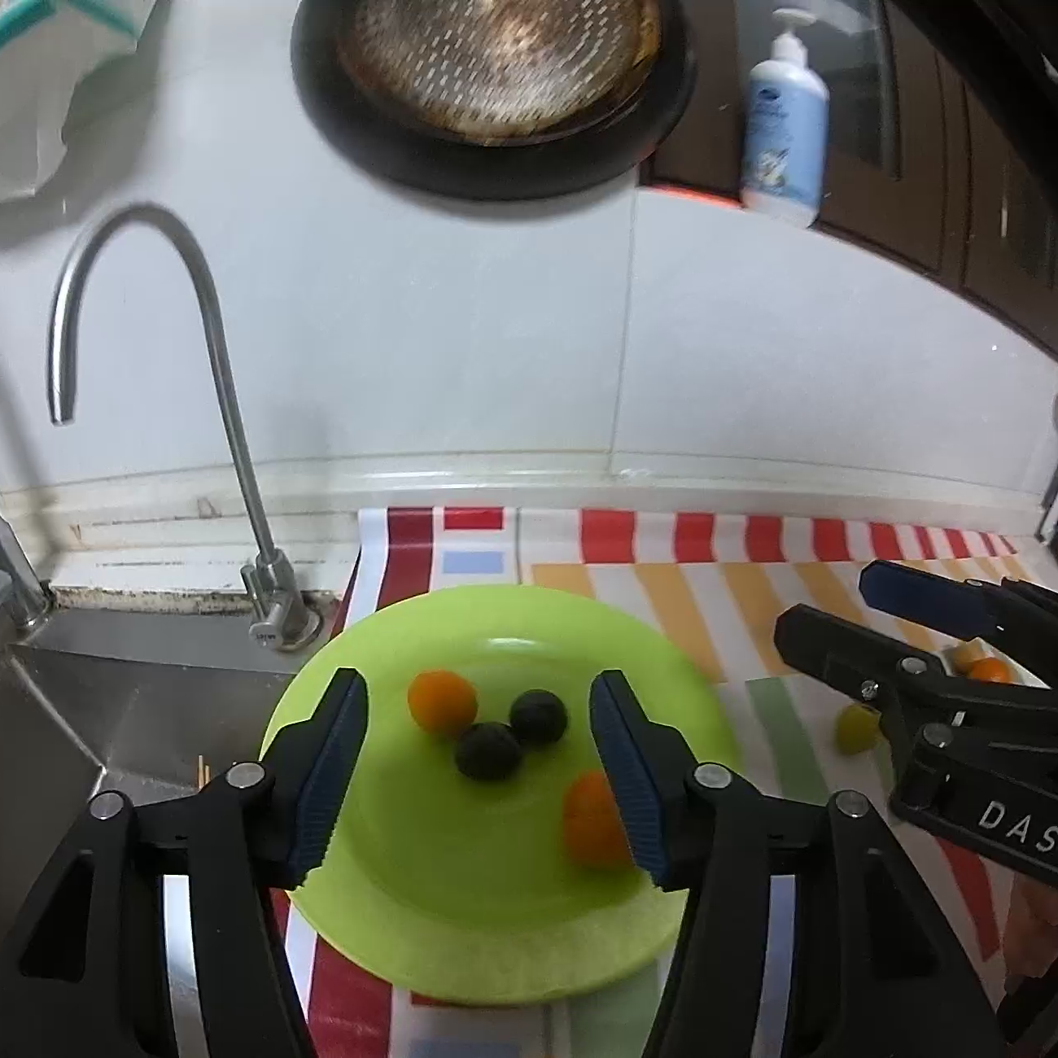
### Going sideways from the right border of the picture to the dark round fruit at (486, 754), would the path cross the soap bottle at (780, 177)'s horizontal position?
yes

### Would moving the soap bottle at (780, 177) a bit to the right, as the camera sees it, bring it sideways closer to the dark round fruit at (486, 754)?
no

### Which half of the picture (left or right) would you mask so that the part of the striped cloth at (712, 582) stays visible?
left

